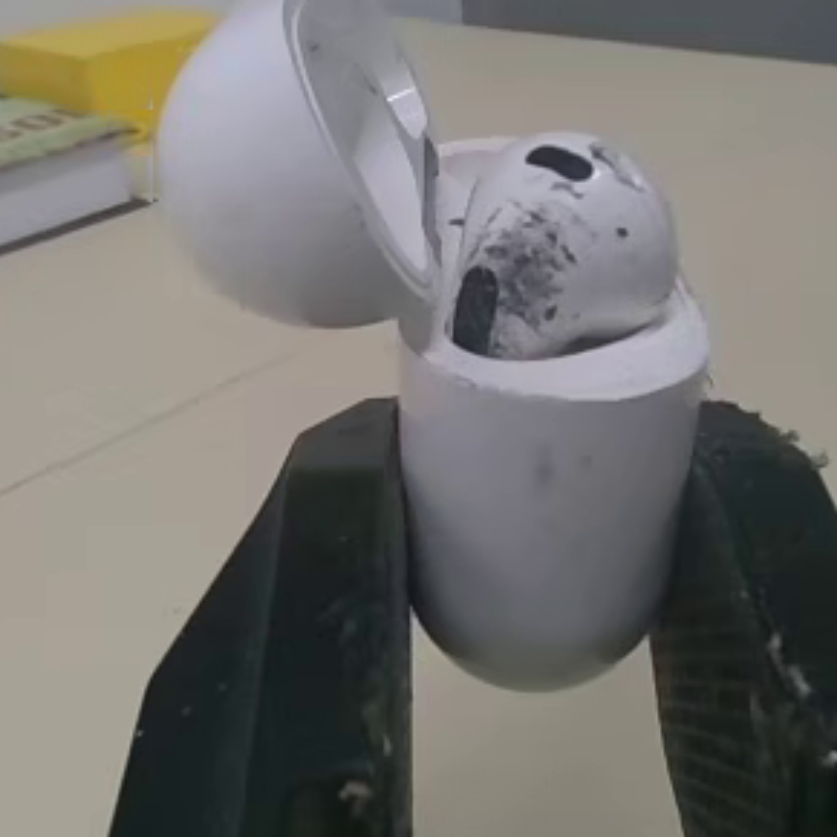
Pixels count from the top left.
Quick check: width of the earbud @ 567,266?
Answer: 1.4 centimeters
